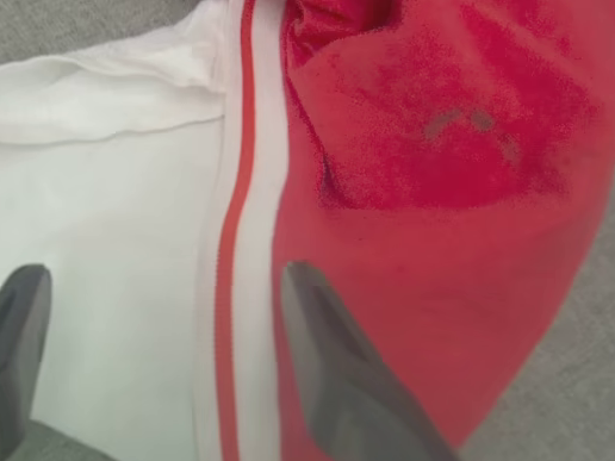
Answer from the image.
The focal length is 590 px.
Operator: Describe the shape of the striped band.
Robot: It is a long, narrow strip that curves slightly.
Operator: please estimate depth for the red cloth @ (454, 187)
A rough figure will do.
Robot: 142 millimetres
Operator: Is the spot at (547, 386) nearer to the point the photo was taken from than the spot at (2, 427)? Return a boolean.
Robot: False
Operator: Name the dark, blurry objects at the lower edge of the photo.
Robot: gripper fingers
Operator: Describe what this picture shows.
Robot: Two dark gripper fingers are over red and white fabric with a striped band, lying on a grey textured surface.
